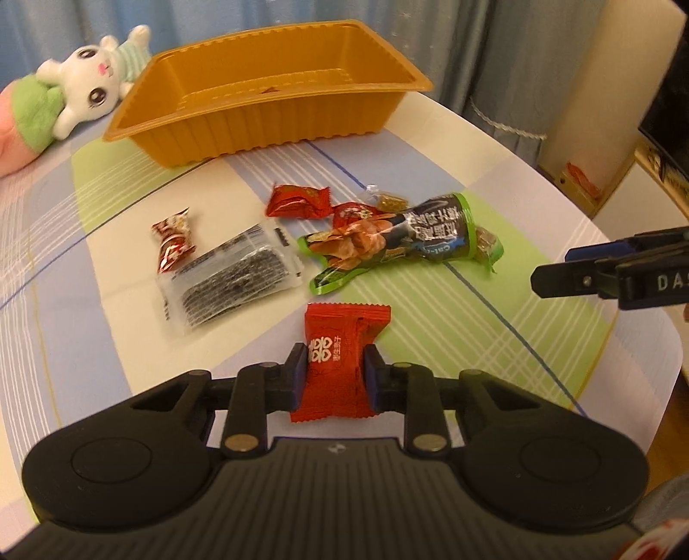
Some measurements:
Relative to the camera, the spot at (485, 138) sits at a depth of 12 inches.
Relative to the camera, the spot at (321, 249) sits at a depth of 8 inches.
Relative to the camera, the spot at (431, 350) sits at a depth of 7 inches.
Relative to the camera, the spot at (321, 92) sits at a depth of 8 inches.
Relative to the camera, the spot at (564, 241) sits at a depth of 9 inches.
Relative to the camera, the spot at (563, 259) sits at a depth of 9 inches.
